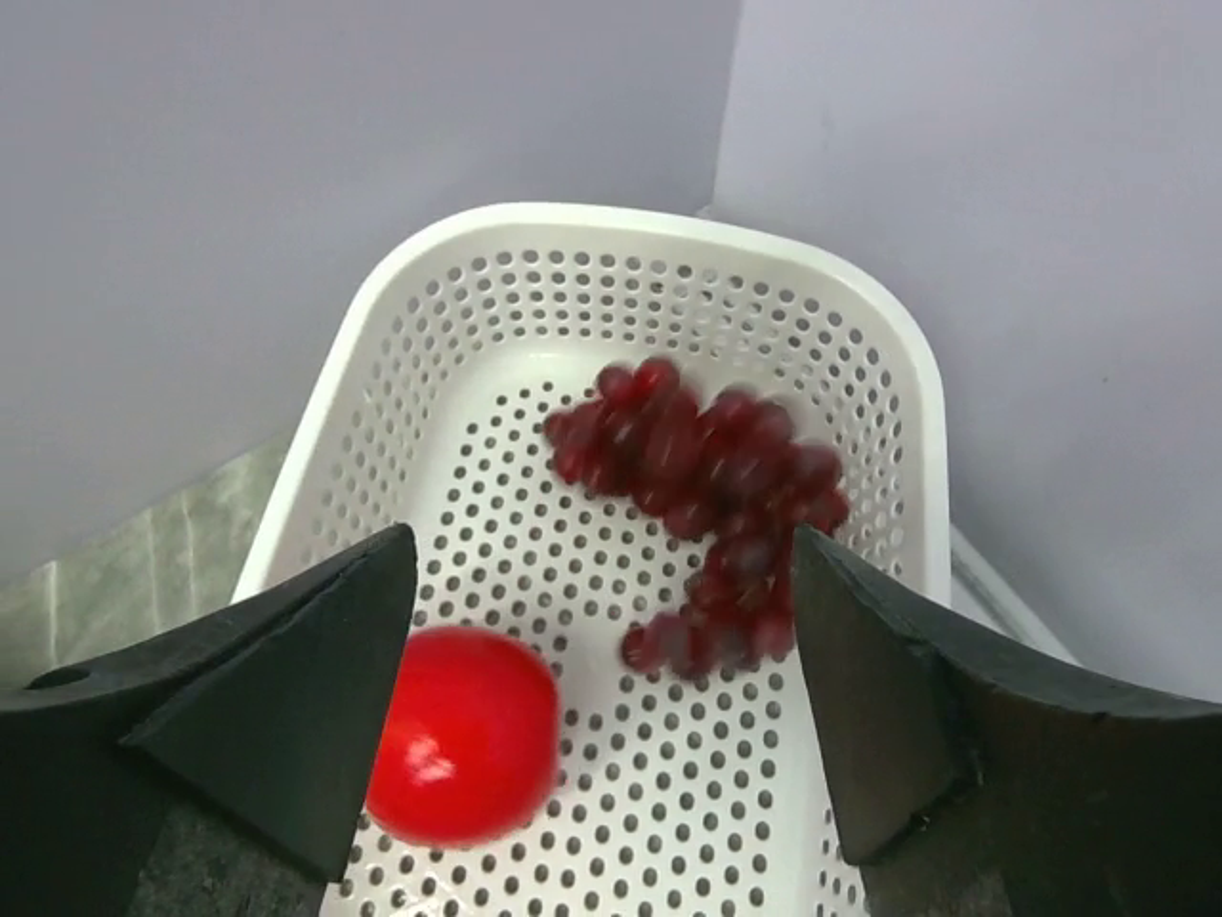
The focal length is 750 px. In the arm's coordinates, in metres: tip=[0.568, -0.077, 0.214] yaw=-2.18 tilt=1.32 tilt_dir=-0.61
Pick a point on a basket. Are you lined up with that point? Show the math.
Basket: at (690, 807)
Where the gripper would land if lowered straight down: (620, 688)
Gap right in the picture: about 0.029 m
Gap up in the picture: about -0.047 m
Picture right, in the arm's axes = (cos(yaw), sin(yaw)) = (cos(-2.18), sin(-2.18)) = (-0.572, -0.820)
Picture up, in the arm's axes = (-sin(yaw), cos(yaw)) = (0.820, -0.572)
Move = gap right * picture right + gap up * picture up = 0.029 * (-0.572, -0.820) + (-0.047) * (0.820, -0.572) = (-0.055, 0.003) m
New position = tip + move = (0.568, -0.077) + (-0.055, 0.003) = (0.513, -0.074) m
Length of the move = sqrt((-0.055)^2 + 0.003^2) = 0.055 m
Lined up (within 0.02 m)? 0.055 >= 0.02, so no
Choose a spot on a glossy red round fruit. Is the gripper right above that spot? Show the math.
Glossy red round fruit: at (468, 753)
Where the gripper would land if lowered straight down: (620, 688)
Gap right in the picture: about -0.048 m
Gap up in the picture: about -0.031 m
Picture right, in the arm's axes = (cos(yaw), sin(yaw)) = (cos(-2.18), sin(-2.18)) = (-0.572, -0.820)
Picture up, in the arm's axes = (-sin(yaw), cos(yaw)) = (0.820, -0.572)
Move = gap right * picture right + gap up * picture up = -0.048 * (-0.572, -0.820) + (-0.031) * (0.820, -0.572) = (0.002, 0.057) m
New position = tip + move = (0.568, -0.077) + (0.002, 0.057) = (0.570, -0.020) m
Length of the move = sqrt(0.002^2 + 0.057^2) = 0.057 m
Lined up (within 0.02 m)? 0.057 >= 0.02, so no
